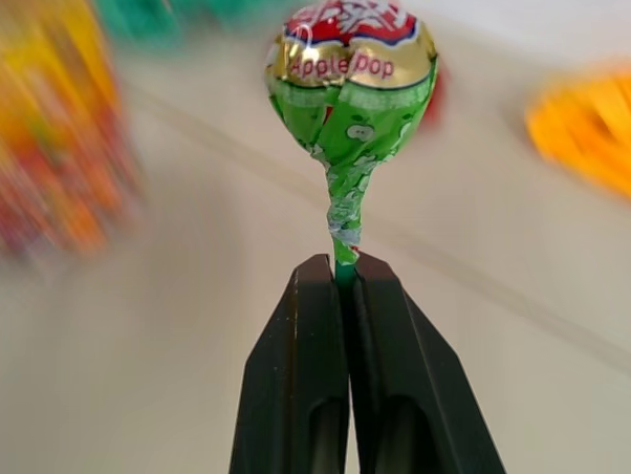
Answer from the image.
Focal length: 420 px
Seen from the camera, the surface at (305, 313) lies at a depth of 7.1 cm.
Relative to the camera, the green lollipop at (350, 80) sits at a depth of 7.6 cm.
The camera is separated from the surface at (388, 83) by 7.7 cm.
